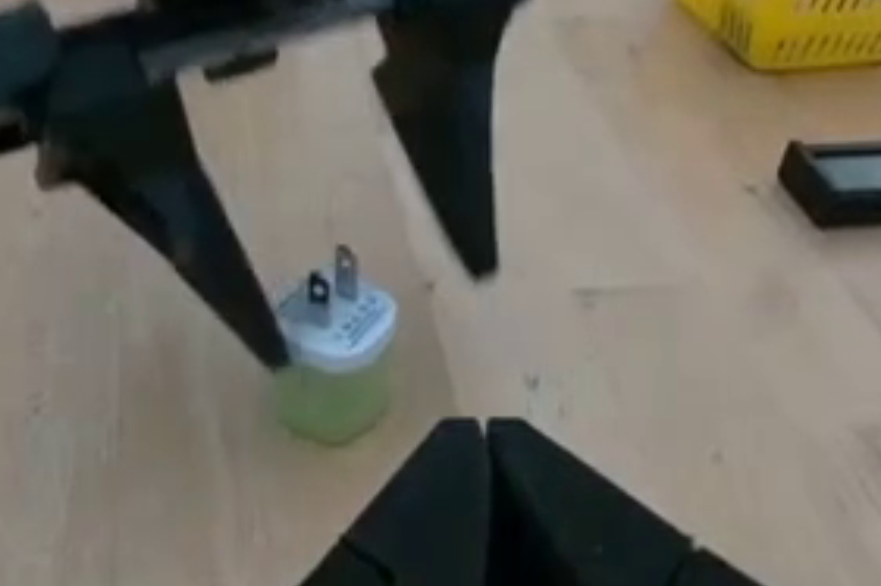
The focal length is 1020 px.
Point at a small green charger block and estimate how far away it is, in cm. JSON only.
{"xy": [330, 390], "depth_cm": 26.6}
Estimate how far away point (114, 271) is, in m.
0.333
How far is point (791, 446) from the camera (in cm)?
28.9
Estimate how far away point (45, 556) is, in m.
0.249
